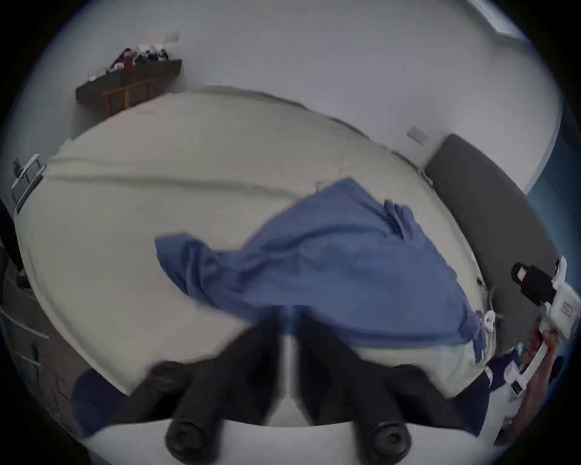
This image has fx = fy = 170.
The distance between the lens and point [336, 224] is 29 cm.
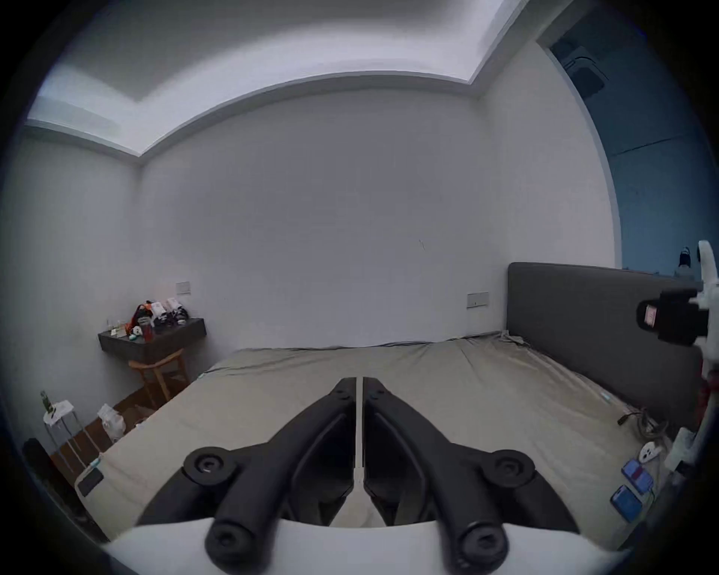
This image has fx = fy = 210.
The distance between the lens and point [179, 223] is 124 cm.
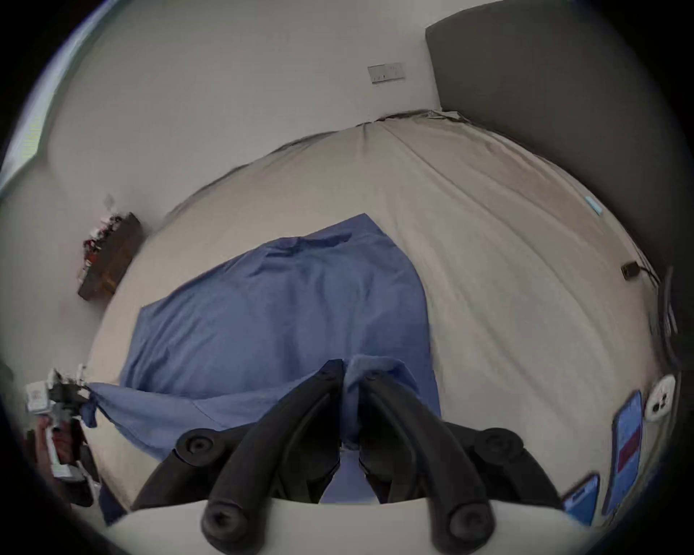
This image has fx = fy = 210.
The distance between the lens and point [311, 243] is 30 cm.
